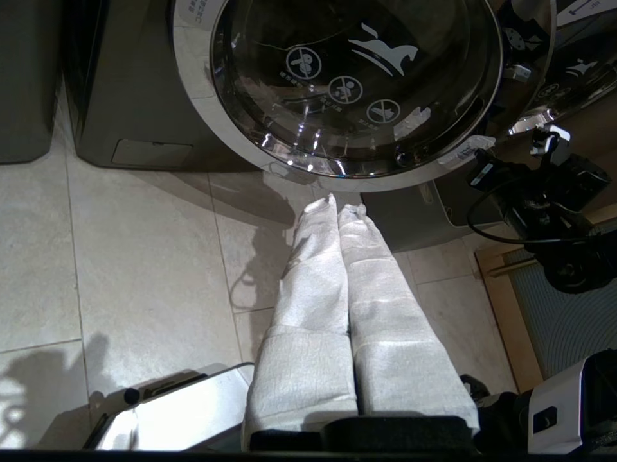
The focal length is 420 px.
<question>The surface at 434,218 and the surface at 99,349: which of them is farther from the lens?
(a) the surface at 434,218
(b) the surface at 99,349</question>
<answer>a</answer>
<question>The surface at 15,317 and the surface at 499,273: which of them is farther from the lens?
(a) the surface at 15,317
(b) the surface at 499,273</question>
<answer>b</answer>
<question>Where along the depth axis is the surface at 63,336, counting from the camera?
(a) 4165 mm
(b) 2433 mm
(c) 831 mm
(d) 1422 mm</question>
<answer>c</answer>
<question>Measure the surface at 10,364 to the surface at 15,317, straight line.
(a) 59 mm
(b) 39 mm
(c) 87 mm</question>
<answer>c</answer>
